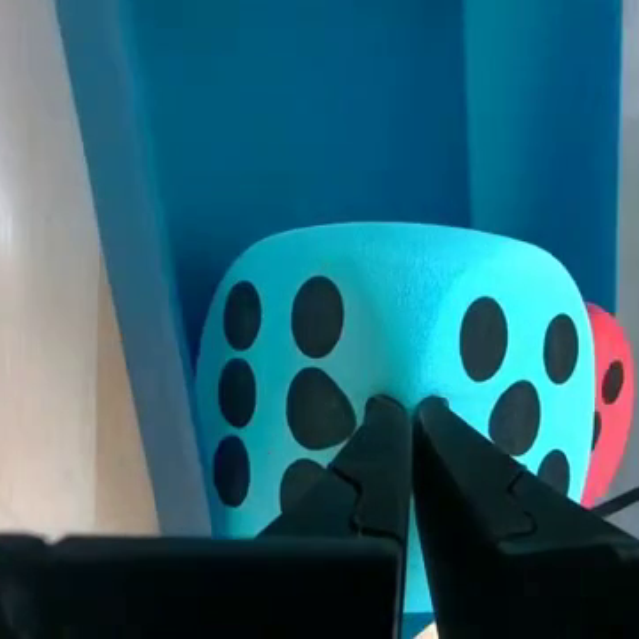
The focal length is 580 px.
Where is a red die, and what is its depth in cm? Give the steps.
Location: (611, 347)
Endpoints: (606, 493), (611, 317)
Size in pixels = √((611 - 606)² + (493 - 317)²) = 176 px
Real size ≈ 6.9 cm
Depth = focal length · real size / size in pixels = 580 · 6.9 / 176 = 22.7 cm
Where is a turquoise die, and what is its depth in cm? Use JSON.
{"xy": [410, 311], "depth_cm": 11.1}
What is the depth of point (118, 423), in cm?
18.4
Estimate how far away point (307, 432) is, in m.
0.12
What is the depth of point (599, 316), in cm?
21.3
